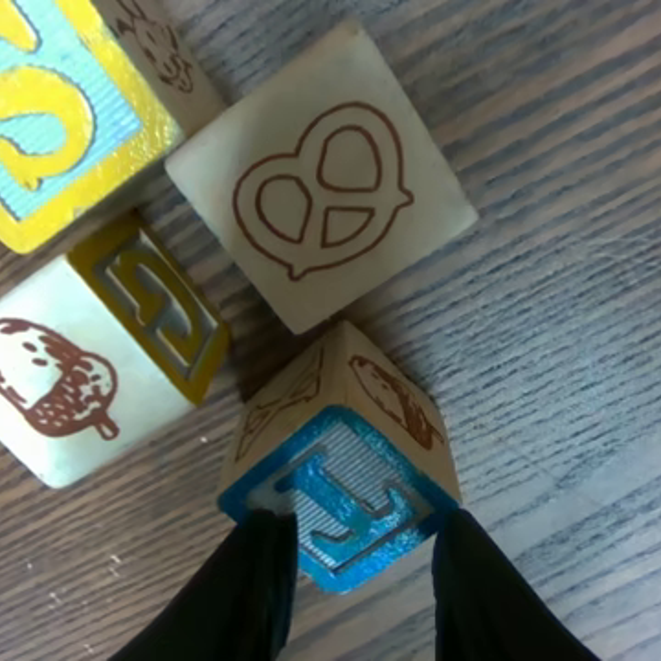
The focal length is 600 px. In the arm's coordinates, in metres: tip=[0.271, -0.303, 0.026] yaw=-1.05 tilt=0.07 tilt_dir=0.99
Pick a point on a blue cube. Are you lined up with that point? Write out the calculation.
Blue cube: pixel (342, 487)
Where the gripper would land: (338, 536)
Gap right in the picture ≈ 0.000 m
Gap up in the picture ≈ 0.010 m
Picture right, in the arm's axes = (cos(yaw), sin(yaw)) = (cos(-1.05), sin(-1.05)) = (0.498, -0.867)
Picture up, in the arm's axes = (-sin(yaw), cos(yaw)) = (0.867, 0.498)
Move = gap right × picture right + gap up × picture up = 0.000 × (0.498, -0.867) + 0.010 × (0.867, 0.498) = (0.009, 0.005) m
New position = tip + move = (0.271, -0.303) + (0.009, 0.005) = (0.280, -0.298) m
Length of the move = √(0.009² + 0.005²) = 0.010 m
Lined up (within 0.02 m)? 0.010 < 0.02, so yes
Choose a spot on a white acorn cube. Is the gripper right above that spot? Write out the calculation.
White acorn cube: pixel (46, 375)
Where the gripper would land: (338, 536)
Gap right in the picture ≈ -0.044 m
Gap up in the picture ≈ 0.028 m
Picture right, in the arm's axes = (cos(yaw), sin(yaw)) = (cos(-1.05), sin(-1.05)) = (0.498, -0.867)
Picture up, in the arm's axes = (-sin(yaw), cos(yaw)) = (0.867, 0.498)
Move = gap right × picture right + gap up × picture up = -0.044 × (0.498, -0.867) + 0.028 × (0.867, 0.498) = (0.002, 0.052) m
New position = tip + move = (0.271, -0.303) + (0.002, 0.052) = (0.273, -0.251) m
Length of the move = √(0.002² + 0.052²) = 0.052 m
Lined up (within 0.02 m)? 0.052 ≥ 0.02, so no
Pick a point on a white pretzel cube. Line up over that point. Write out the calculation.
White pretzel cube: pixel (325, 202)
Where the gripper would land: (338, 536)
Gap right in the picture ≈ -0.001 m
Gap up in the picture ≈ 0.054 m
Picture right, in the arm's axes = (cos(yaw), sin(yaw)) = (cos(-1.05), sin(-1.05)) = (0.498, -0.867)
Picture up, in the arm's axes = (-sin(yaw), cos(yaw)) = (0.867, 0.498)
Move = gap right × picture right + gap up × picture up = -0.001 × (0.498, -0.867) + 0.054 × (0.867, 0.498) = (0.046, 0.028) m
New position = tip + move = (0.271, -0.303) + (0.046, 0.028) = (0.317, -0.275) m
Length of the move = √(0.046² + 0.028²) = 0.054 m
Lined up to begin with (within 0.02 m)? 0.054 ≥ 0.02, so no
